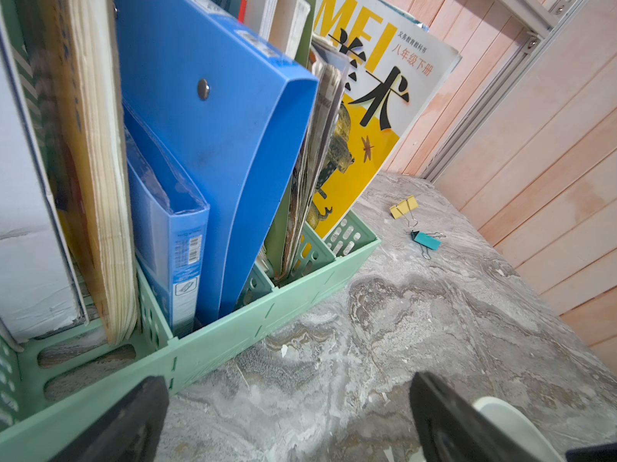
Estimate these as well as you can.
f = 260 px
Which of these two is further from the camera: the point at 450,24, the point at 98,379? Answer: the point at 450,24
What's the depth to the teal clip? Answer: ~52.1 cm
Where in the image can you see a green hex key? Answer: There isn't a green hex key in this view.
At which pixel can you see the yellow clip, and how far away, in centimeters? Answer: 403,206, 54.2 cm
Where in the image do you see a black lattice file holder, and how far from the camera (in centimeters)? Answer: No black lattice file holder in view, so I can't say.
